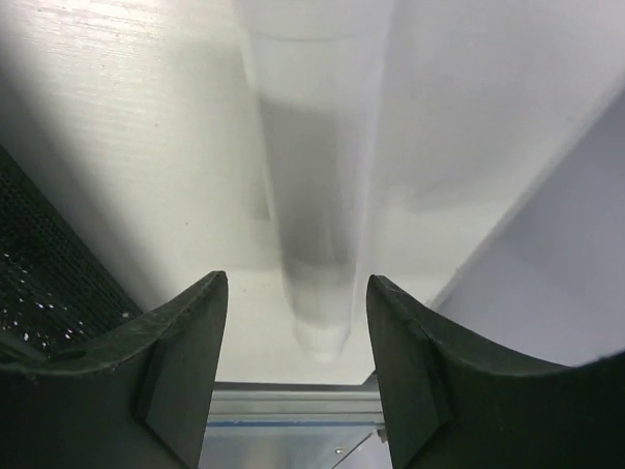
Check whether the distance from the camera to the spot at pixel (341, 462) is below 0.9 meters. Yes
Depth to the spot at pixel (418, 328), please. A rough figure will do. 9 centimeters
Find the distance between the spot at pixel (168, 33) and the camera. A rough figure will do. 11 centimeters
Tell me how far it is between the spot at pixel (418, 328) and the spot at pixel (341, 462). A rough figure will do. 46 centimeters
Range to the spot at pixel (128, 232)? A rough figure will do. 17 centimeters
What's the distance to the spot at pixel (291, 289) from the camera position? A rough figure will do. 21 centimeters
